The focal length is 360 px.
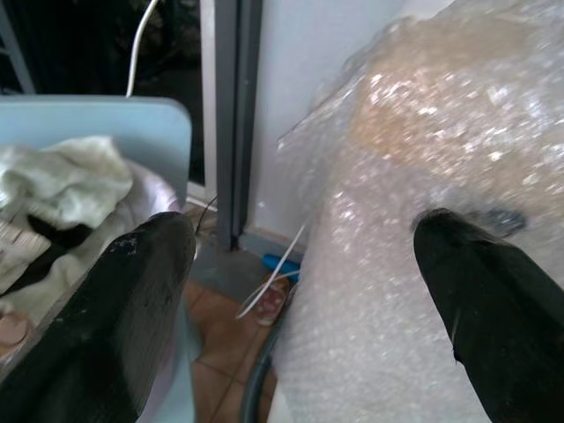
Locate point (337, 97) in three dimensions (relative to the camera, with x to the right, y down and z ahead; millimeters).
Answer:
(30, -67, 215)

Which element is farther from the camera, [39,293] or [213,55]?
[213,55]

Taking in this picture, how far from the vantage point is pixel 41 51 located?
1004mm

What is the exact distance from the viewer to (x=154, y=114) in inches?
18.68

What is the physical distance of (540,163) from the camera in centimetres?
17.1

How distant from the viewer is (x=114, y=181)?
1.273 ft

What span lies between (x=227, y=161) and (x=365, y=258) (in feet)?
2.362

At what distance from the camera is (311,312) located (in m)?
0.298

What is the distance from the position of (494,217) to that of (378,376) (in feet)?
0.512

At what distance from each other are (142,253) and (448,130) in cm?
16.6

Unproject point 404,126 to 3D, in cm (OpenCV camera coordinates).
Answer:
(6.4, -4.5, 19.2)

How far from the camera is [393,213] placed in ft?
0.698

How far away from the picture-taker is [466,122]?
0.585ft

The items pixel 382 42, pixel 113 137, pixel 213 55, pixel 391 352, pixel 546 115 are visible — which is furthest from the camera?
pixel 213 55

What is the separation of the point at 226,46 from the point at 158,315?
77.2cm

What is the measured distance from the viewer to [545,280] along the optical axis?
0.066m

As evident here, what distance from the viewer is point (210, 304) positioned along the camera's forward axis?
0.957m

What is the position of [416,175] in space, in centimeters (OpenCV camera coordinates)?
(7.2, -1.9, 19.8)

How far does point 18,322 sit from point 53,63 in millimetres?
1079

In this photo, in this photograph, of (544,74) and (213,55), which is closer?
(544,74)

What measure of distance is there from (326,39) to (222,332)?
0.731 metres

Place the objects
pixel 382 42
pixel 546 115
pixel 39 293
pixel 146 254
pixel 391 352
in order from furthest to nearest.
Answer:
pixel 39 293
pixel 391 352
pixel 382 42
pixel 546 115
pixel 146 254
